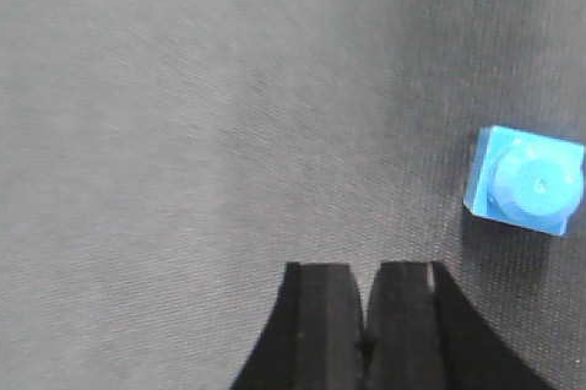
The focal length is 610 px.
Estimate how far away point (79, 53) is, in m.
0.247
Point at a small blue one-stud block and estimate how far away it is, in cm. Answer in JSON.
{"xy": [526, 180], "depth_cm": 19.9}
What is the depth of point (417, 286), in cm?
10.5
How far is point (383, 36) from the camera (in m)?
0.236
